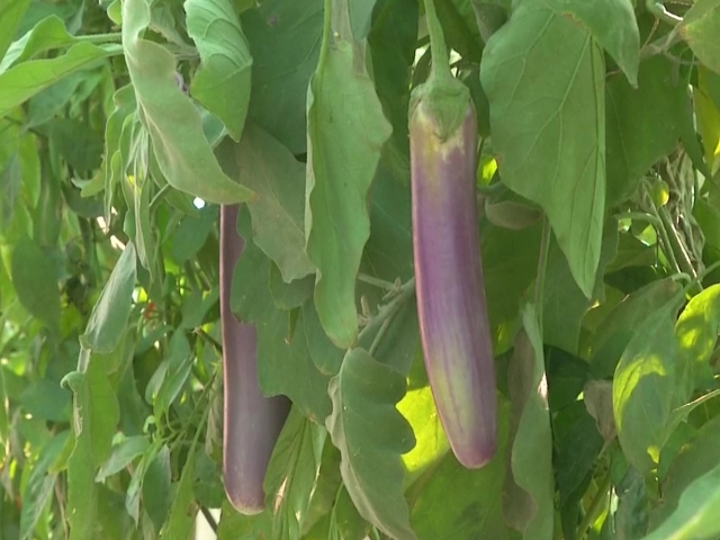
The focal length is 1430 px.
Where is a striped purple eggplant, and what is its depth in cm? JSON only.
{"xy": [450, 269], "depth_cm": 83.1}
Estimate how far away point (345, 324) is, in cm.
84.8
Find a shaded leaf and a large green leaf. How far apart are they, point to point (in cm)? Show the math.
Shaded leaf: pixel (271, 197), depth ≈ 92.6 cm
Large green leaf: pixel (648, 386), depth ≈ 91.8 cm
Offset in the image plane ≈ 27.1 cm
Depth offset = 92.6 − 91.8 = 0.8 cm
Total distance = √(offset in the image plane² + depth offset²) = √(27.1² + 0.8²) = 27.1 cm
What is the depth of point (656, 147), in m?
0.986
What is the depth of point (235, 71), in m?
0.879
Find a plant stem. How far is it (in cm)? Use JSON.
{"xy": [542, 269], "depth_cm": 93.5}
